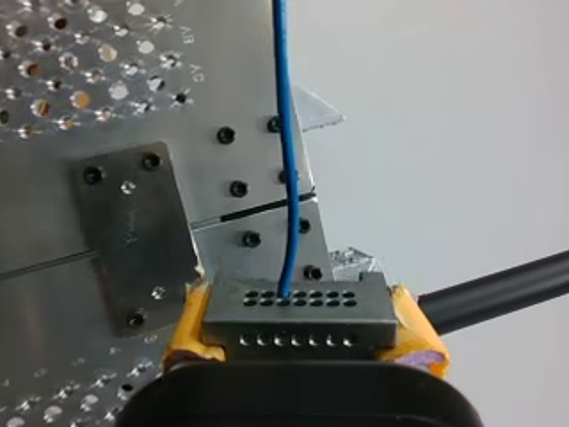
the surface at column 232, row 255 depth	30.7 cm
range to the surface at column 100, row 285	29.4 cm
front-most of the surface at column 511, row 349, the surface at column 79, row 255	the surface at column 79, row 255
